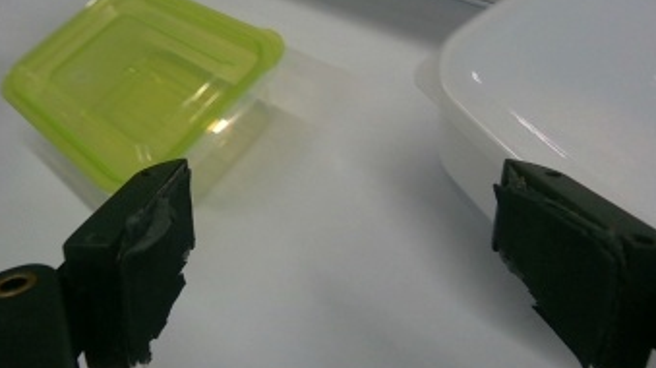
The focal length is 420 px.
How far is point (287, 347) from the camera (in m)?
0.182
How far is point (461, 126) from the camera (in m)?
0.154
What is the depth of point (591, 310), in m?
0.069
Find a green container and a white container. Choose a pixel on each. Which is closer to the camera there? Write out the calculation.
Green container: pixel (134, 78), depth ≈ 27.1 cm
White container: pixel (571, 82), depth ≈ 14.5 cm
Depths: 14.5 < 27.1
Closer to the camera: white container
